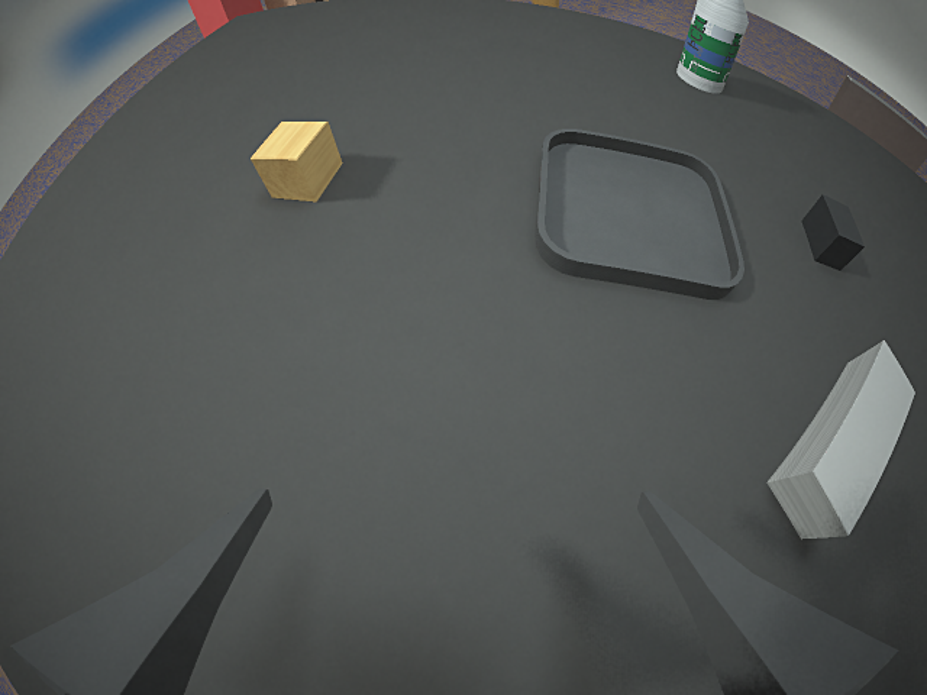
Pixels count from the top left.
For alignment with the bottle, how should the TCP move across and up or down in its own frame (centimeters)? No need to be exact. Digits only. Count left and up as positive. (-25, +28)
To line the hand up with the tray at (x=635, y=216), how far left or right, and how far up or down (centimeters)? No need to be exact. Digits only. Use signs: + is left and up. (-11, +9)
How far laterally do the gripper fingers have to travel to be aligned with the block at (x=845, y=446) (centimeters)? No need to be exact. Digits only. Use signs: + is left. -19
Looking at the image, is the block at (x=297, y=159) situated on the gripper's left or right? left
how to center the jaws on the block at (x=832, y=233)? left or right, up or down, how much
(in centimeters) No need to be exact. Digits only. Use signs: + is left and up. (-27, +9)
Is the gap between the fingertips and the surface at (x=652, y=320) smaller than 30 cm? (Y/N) Y.
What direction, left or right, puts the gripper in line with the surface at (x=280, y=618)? left
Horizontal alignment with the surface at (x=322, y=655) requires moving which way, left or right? left
